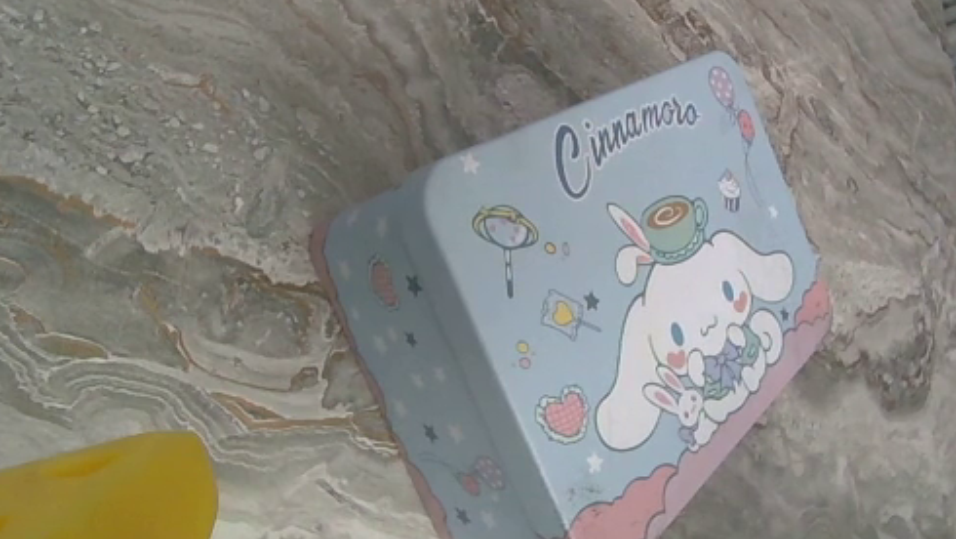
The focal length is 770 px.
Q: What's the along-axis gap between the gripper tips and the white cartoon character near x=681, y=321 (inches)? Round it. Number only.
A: 6
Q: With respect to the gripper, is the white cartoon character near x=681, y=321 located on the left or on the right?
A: right
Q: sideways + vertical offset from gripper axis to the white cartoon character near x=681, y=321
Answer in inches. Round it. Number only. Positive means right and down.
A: 1, 3
